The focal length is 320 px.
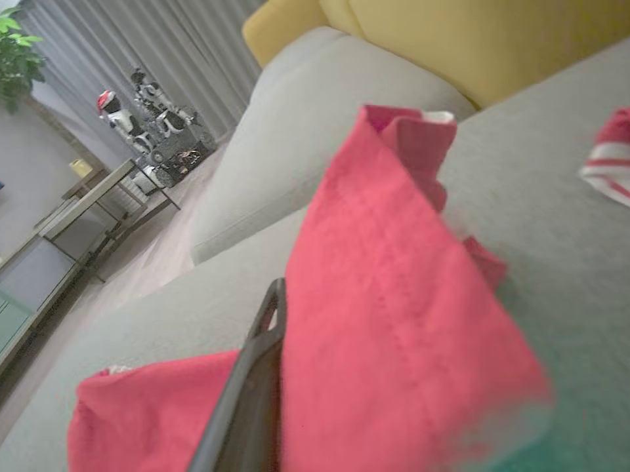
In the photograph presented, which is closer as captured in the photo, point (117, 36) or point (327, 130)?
point (327, 130)

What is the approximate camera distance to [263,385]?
6.6 cm

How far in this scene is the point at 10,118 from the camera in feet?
8.614

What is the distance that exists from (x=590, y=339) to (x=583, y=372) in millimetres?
14

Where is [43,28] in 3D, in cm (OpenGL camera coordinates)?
(-268.0, 207.2, -304.3)

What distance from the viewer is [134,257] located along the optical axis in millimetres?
2085

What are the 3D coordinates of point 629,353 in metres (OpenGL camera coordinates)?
(0.116, -0.043, -0.120)

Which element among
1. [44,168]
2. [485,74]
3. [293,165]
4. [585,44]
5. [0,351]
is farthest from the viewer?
[44,168]

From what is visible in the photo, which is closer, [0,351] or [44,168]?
[0,351]

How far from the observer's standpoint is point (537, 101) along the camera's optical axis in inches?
11.20

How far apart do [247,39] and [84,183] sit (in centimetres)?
180.0

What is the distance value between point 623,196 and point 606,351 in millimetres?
84

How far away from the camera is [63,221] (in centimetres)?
184.1

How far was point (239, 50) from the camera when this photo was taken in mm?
3310

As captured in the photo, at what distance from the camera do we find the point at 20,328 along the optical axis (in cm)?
173.3

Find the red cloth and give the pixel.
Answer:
(387, 295)

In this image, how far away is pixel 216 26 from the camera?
10.444 feet

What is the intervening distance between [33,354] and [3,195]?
1.317m
